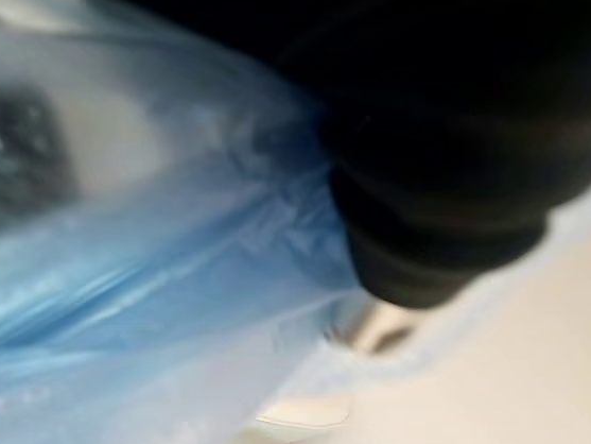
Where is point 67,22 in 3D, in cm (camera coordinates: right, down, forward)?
(-4.2, -3.6, 6.4)

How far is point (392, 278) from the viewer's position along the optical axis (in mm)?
89

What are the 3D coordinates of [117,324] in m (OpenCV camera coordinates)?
(-0.039, 0.022, 0.071)

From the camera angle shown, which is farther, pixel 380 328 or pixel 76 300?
pixel 380 328

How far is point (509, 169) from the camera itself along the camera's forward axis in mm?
69

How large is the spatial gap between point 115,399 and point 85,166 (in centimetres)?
5.5

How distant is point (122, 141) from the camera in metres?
0.068

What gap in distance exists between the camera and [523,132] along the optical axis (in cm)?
6.4

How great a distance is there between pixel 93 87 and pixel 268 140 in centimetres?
3.6

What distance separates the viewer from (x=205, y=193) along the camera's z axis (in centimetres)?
7.7

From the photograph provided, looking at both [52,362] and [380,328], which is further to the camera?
[380,328]

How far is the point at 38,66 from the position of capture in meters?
0.061

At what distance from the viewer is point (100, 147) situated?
0.066m

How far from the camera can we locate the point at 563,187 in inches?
2.80

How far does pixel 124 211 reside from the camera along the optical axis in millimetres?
68

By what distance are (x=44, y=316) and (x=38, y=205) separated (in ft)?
0.068

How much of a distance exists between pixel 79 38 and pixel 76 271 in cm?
4.3

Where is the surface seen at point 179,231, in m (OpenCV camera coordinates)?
(-0.026, 0.002, 0.075)

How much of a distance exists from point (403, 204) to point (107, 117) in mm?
63

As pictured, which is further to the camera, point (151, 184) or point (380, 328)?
point (380, 328)
